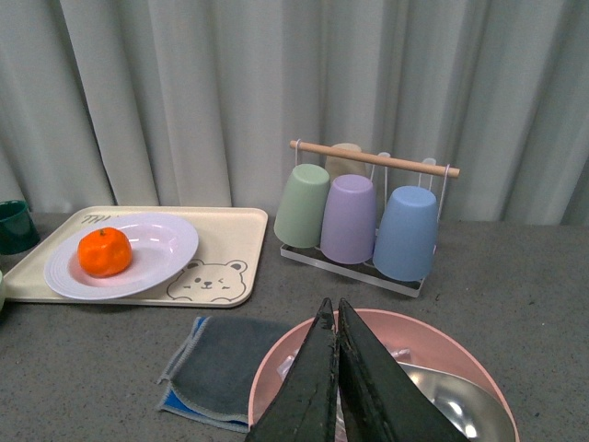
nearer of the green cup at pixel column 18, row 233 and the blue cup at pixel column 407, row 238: The blue cup
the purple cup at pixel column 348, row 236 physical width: 6.8 cm
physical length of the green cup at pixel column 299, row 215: 12.1 cm
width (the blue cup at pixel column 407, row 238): 7.2 cm
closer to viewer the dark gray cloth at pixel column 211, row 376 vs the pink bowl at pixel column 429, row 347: The pink bowl
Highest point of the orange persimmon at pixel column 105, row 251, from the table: 6.9 cm
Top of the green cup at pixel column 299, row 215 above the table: 16.3 cm
